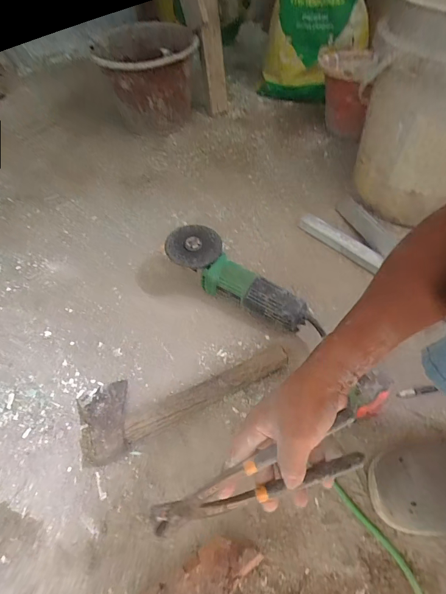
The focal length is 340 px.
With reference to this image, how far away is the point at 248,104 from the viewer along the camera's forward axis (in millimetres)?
1078

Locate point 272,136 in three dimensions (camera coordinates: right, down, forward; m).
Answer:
(0.134, -0.440, 0.940)

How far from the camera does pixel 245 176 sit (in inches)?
33.36

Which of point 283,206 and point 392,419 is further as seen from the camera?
point 283,206

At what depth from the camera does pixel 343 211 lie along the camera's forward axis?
74.6cm

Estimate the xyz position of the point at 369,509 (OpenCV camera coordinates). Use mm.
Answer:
(184, 267, 431)

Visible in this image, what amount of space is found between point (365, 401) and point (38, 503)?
1.468 ft

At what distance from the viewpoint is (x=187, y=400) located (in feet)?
1.594

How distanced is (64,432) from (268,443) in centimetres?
30.7

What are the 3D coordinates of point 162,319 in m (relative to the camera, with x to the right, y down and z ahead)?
(-0.106, 0.040, 0.603)

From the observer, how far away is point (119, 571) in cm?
39.0

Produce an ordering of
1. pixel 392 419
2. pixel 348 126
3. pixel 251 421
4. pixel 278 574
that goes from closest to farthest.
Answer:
pixel 251 421
pixel 278 574
pixel 392 419
pixel 348 126

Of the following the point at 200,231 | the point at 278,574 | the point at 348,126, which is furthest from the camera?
the point at 348,126

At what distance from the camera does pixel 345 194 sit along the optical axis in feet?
2.630

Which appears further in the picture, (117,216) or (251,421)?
(117,216)

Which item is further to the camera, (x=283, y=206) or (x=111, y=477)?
(x=283, y=206)

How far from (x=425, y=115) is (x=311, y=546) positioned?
2.156 ft

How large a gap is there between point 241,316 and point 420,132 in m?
0.439

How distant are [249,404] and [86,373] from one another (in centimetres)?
25.9

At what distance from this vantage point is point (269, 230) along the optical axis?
75.4 cm

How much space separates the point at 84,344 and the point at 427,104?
68.0 centimetres

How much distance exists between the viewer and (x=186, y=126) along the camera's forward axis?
0.968 meters

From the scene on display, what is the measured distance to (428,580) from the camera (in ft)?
1.285
